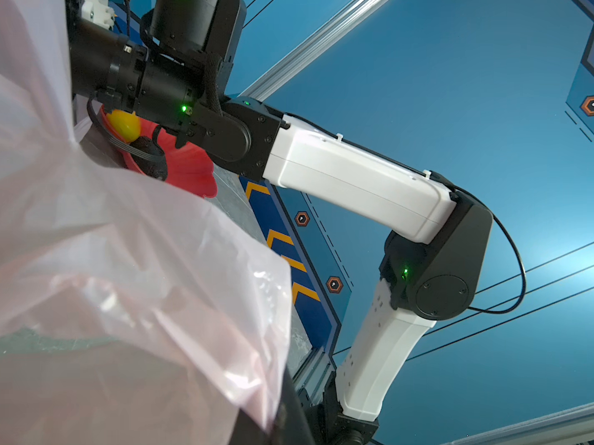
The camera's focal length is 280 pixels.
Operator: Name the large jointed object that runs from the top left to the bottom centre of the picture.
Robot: It is a robot arm with white and black sections.
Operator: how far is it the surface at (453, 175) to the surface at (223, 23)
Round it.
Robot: 26in
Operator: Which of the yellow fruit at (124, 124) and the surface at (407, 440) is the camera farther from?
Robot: the surface at (407, 440)
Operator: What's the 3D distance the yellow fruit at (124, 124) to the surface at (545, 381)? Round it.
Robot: 36in
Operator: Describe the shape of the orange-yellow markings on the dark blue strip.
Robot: They are V-shaped chevrons.
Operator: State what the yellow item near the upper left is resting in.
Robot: A red bowl.
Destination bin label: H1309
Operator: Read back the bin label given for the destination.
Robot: H1309
